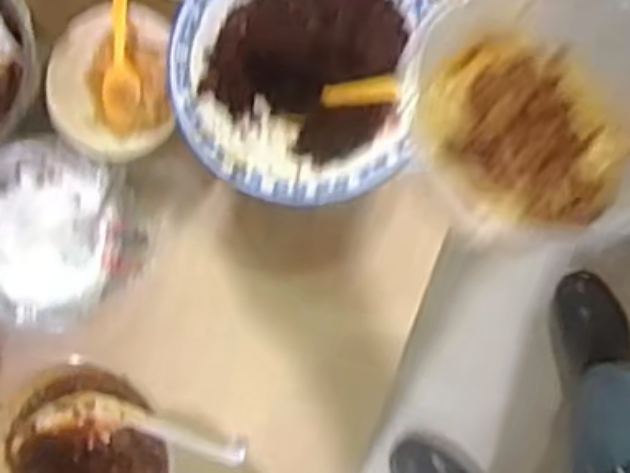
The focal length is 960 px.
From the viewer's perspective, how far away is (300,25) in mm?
694

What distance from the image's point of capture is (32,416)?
518 millimetres

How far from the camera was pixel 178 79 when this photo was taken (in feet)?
2.274

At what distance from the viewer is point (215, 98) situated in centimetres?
70.9

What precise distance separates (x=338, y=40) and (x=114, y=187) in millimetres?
195

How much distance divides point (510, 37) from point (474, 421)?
1.044 meters

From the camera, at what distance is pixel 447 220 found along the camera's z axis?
2.394ft

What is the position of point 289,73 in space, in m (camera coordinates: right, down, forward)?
(-0.019, -0.121, 0.709)

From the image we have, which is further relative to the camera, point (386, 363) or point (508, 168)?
point (386, 363)

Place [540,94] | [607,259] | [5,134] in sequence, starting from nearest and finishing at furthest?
1. [540,94]
2. [5,134]
3. [607,259]

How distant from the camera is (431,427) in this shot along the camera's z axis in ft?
4.757

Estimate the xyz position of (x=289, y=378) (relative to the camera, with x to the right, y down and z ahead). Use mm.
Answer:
(-20, 110, 745)

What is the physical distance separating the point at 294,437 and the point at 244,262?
0.459 feet

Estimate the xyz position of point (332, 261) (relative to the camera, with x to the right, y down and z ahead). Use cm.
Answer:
(1.3, 1.9, 75.1)

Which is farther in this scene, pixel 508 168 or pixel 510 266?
pixel 510 266

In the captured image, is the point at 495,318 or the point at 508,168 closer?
the point at 508,168

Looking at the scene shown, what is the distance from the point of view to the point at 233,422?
0.736 metres

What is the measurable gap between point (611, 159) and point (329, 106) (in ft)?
0.872

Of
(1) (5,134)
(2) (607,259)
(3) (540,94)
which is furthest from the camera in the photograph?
(2) (607,259)

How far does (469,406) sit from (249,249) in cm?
79.2

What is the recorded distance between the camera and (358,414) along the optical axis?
2.436ft

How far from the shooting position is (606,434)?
806mm

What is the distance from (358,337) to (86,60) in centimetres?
30.0
